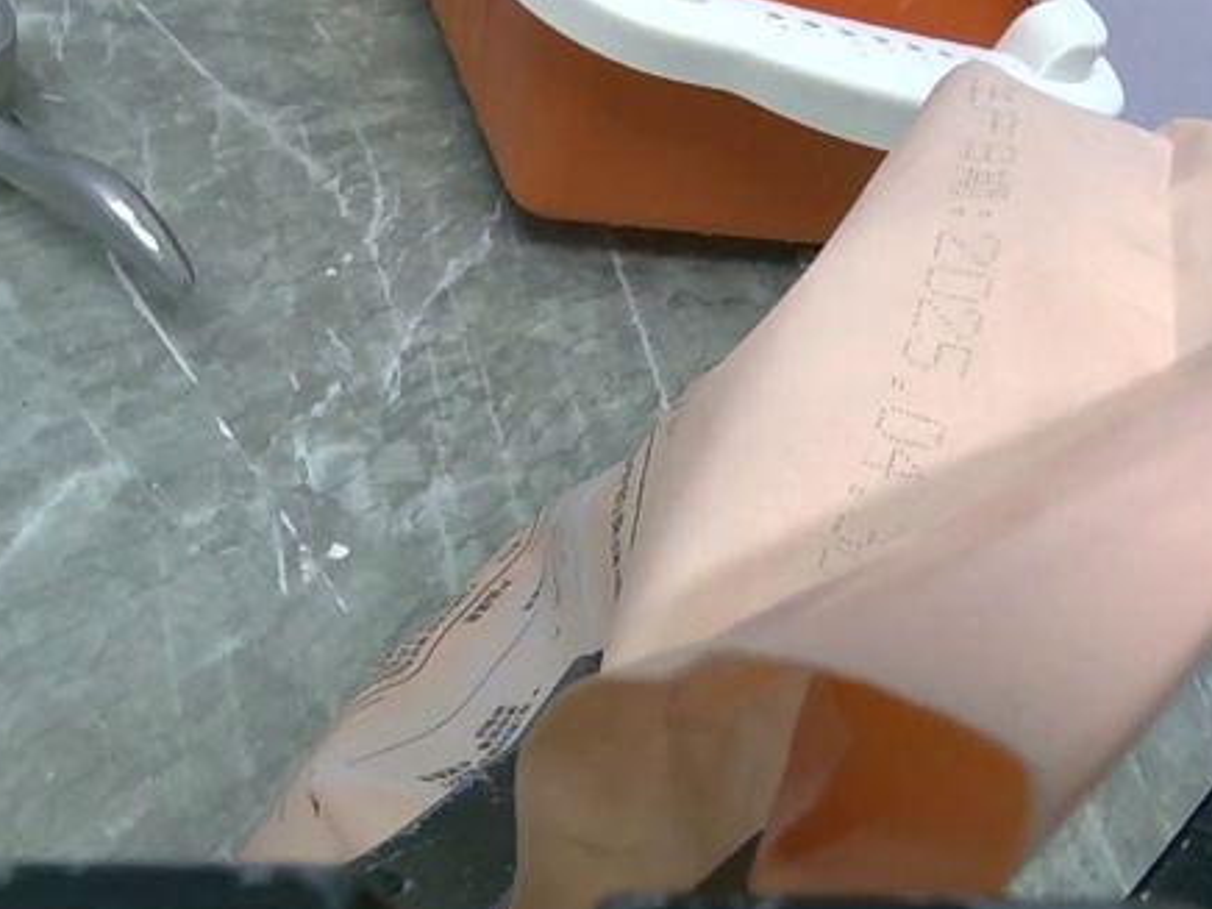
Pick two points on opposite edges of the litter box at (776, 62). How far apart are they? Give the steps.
True size ≈ 26.4 cm
Endpoints: (457, 62), (1104, 62)
Size in the image = 1104 - 457 = 647 px
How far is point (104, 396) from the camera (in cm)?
34.3
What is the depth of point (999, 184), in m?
0.147
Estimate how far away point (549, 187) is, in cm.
41.4
